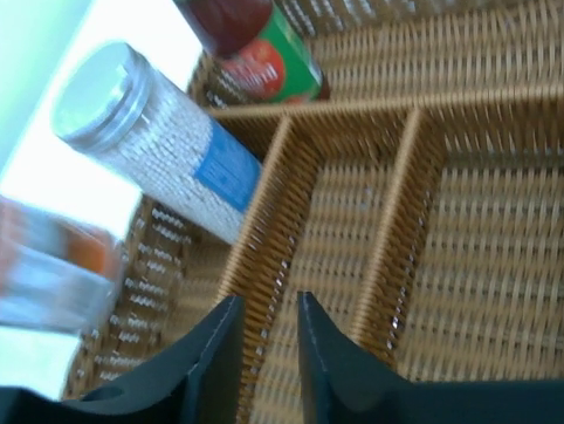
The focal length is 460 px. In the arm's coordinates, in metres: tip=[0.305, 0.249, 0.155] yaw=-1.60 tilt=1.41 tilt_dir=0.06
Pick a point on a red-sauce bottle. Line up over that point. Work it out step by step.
Red-sauce bottle: pixel (229, 11)
Where the gripper would land: (400, 380)
Error right in the picture ≈ -0.034 m
Error up in the picture ≈ 0.192 m
Picture right, in the arm's axes = (cos(yaw), sin(yaw)) = (cos(-1.60), sin(-1.60)) = (-0.029, -1.000)
Picture up, in the arm's axes = (-sin(yaw), cos(yaw)) = (1.000, -0.029)
Move = error right × picture right + error up × picture up = -0.034 × (-0.029, -1.000) + 0.192 × (1.000, -0.029) = (0.193, 0.028) m
New position = tip + move = (0.305, 0.249) + (0.193, 0.028) = (0.498, 0.277) m
Distance to move = √(0.193² + 0.028²) = 0.195 m
Lined up before moving (within 0.02 m)? 0.195 ≥ 0.02, so no
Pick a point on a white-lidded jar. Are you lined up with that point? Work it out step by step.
White-lidded jar: pixel (121, 111)
Where the gripper would land: (400, 380)
Error right in the picture ≈ -0.066 m
Error up in the picture ≈ 0.102 m
Picture right, in the arm's axes = (cos(yaw), sin(yaw)) = (cos(-1.60), sin(-1.60)) = (-0.029, -1.000)
Picture up, in the arm's axes = (-sin(yaw), cos(yaw)) = (1.000, -0.029)
Move = error right × picture right + error up × picture up = -0.066 × (-0.029, -1.000) + 0.102 × (1.000, -0.029) = (0.104, 0.063) m
New position = tip + move = (0.305, 0.249) + (0.104, 0.063) = (0.409, 0.312) m
Distance to move = √(0.104² + 0.063²) = 0.122 m
Lined up (within 0.02 m)? 0.122 ≥ 0.02, so no
